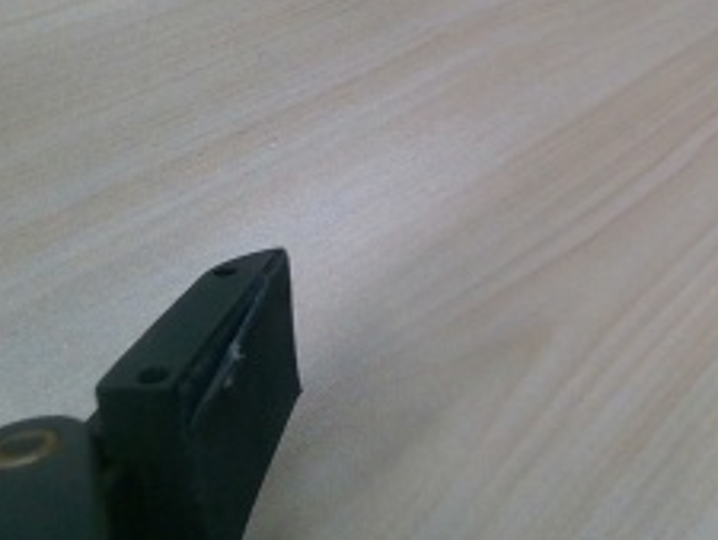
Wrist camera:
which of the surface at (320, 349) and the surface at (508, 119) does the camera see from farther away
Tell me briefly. Looks like the surface at (508, 119).
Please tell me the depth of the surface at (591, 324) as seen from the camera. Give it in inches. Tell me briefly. About 6.1 inches from the camera.
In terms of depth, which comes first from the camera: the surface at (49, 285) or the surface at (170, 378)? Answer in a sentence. I'd say the surface at (170, 378).
